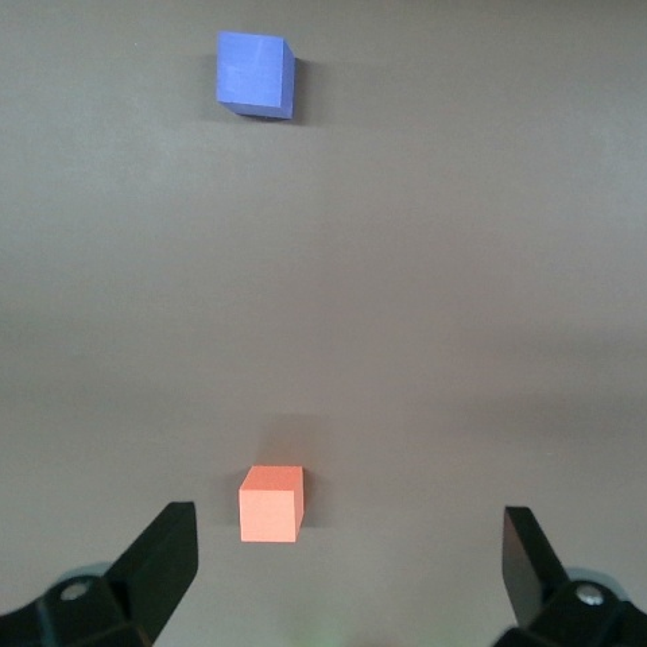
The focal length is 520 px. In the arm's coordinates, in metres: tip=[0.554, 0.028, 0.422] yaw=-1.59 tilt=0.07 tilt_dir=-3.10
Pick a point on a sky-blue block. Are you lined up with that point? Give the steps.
Sky-blue block: pixel (255, 61)
Going straight down, the gripper lands at: (373, 309)
Error right in the picture ≈ -0.104 m
Error up in the picture ≈ 0.238 m
Picture right, in the arm's axes = (cos(yaw), sin(yaw)) = (cos(-1.59), sin(-1.59)) = (-0.019, -1.000)
Picture up, in the arm's axes = (-sin(yaw), cos(yaw)) = (1.000, -0.019)
Move = error right · picture right + error up · picture up = -0.104 · (-0.019, -1.000) + 0.238 · (1.000, -0.019) = (0.240, 0.099) m
Goal = tip + move = (0.554, 0.028) + (0.240, 0.099) = (0.794, 0.127) m
Distance to move = √(0.240² + 0.099²) = 0.260 m
Lined up (within 0.02 m)? 0.260 ≥ 0.02, so no
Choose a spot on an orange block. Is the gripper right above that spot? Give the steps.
Orange block: pixel (272, 491)
Going straight down, the gripper lands at: (373, 309)
Error right in the picture ≈ -0.111 m
Error up in the picture ≈ -0.189 m
Picture right, in the arm's axes = (cos(yaw), sin(yaw)) = (cos(-1.59), sin(-1.59)) = (-0.019, -1.000)
Picture up, in the arm's axes = (-sin(yaw), cos(yaw)) = (1.000, -0.019)
Move = error right · picture right + error up · picture up = -0.111 · (-0.019, -1.000) + (-0.189) · (1.000, -0.019) = (-0.187, 0.115) m
Goal = tip + move = (0.554, 0.028) + (-0.187, 0.115) = (0.367, 0.143) m
Distance to move = √((-0.187)² + 0.115²) = 0.220 m
Lined up (within 0.02 m)? 0.220 ≥ 0.02, so no
